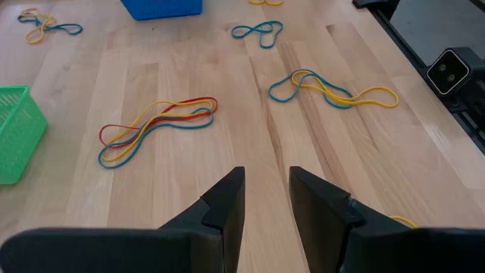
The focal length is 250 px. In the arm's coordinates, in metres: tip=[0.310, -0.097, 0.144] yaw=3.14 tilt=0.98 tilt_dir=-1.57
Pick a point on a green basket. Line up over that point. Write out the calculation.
Green basket: at (23, 118)
Going straight down, the gripper lands at: (258, 253)
Error right in the picture ≈ -0.265 m
Error up in the picture ≈ 0.135 m
Picture right, in the arm's axes = (cos(yaw), sin(yaw)) = (cos(3.14), sin(3.14)) = (-1.000, 0.002)
Picture up, in the arm's axes = (-sin(yaw), cos(yaw)) = (-0.002, -1.000)
Move = error right · picture right + error up · picture up = -0.265 · (-1.000, 0.002) + 0.135 · (-0.002, -1.000) = (0.265, -0.136) m
New position = tip + move = (0.310, -0.097) + (0.265, -0.136) = (0.575, -0.233) m
Distance to move = √(0.265² + (-0.136)²) = 0.298 m
Lined up already (within 0.02 m)? 0.298 ≥ 0.02, so no
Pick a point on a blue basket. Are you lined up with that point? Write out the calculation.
Blue basket: at (159, 11)
Going straight down, the gripper lands at: (258, 253)
Error right in the picture ≈ -0.163 m
Error up in the picture ≈ 0.392 m
Picture right, in the arm's axes = (cos(yaw), sin(yaw)) = (cos(3.14), sin(3.14)) = (-1.000, 0.002)
Picture up, in the arm's axes = (-sin(yaw), cos(yaw)) = (-0.002, -1.000)
Move = error right · picture right + error up · picture up = -0.163 · (-1.000, 0.002) + 0.392 · (-0.002, -1.000) = (0.162, -0.392) m
New position = tip + move = (0.310, -0.097) + (0.162, -0.392) = (0.472, -0.489) m
Distance to move = √(0.162² + (-0.392)²) = 0.424 m
Lined up (within 0.02 m)? 0.424 ≥ 0.02, so no
